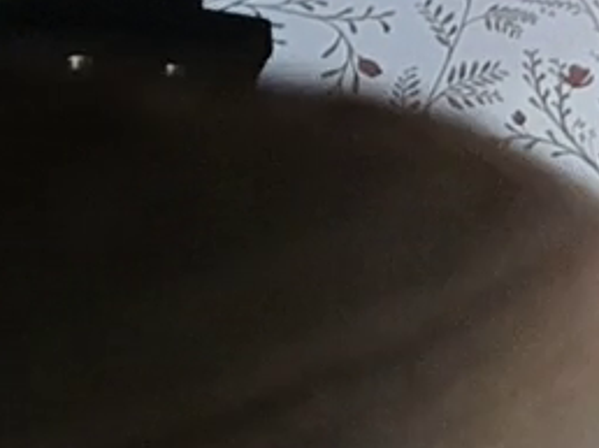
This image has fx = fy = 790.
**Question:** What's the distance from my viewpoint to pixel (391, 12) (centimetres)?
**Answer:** roughly 31.8 centimetres

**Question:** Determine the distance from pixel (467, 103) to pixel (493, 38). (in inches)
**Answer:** roughly 1.4 inches

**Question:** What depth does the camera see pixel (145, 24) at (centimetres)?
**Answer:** roughly 12.9 centimetres

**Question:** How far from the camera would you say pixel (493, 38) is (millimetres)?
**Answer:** roughly 304 millimetres

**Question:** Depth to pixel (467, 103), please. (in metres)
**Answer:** roughly 0.287 metres

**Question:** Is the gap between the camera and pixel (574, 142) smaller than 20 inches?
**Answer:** yes

